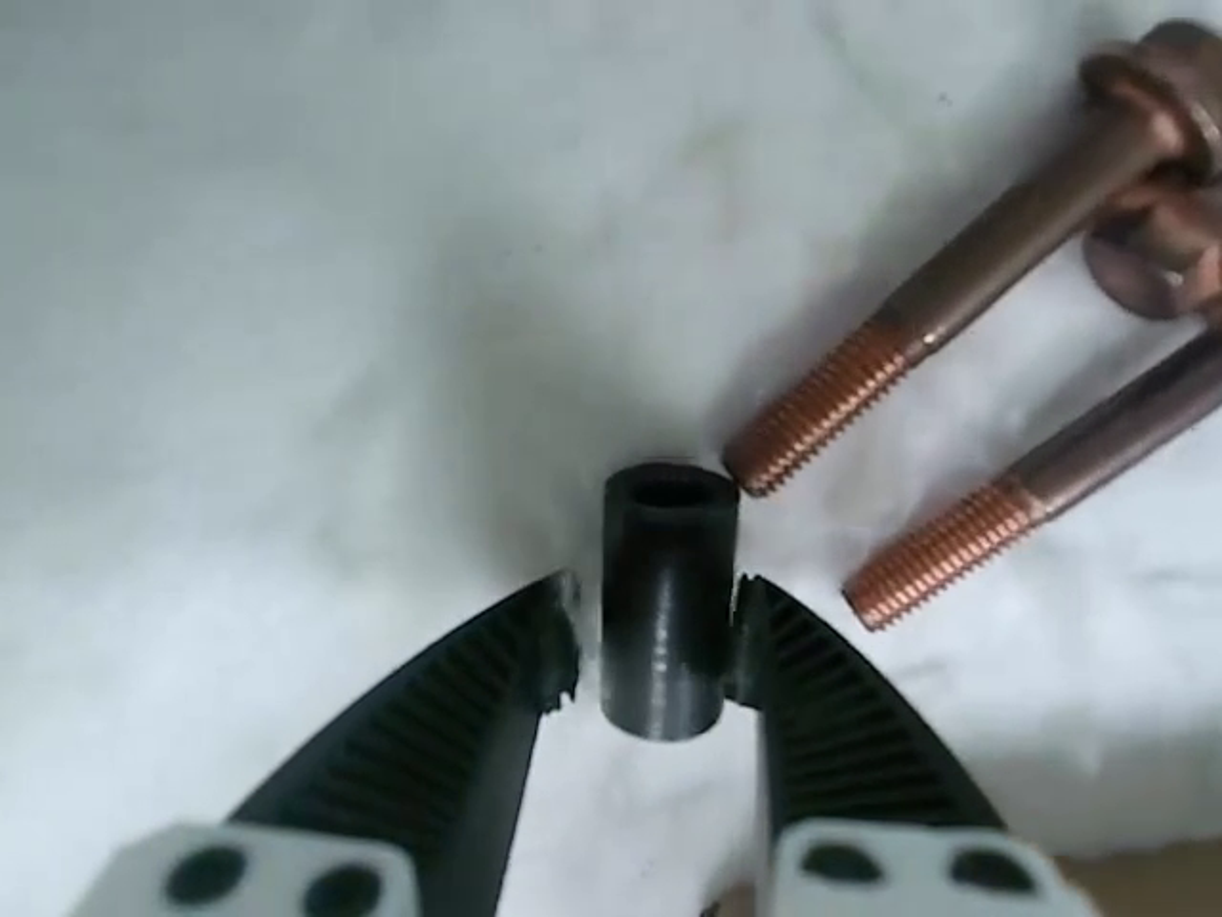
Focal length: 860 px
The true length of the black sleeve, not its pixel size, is 4 cm.
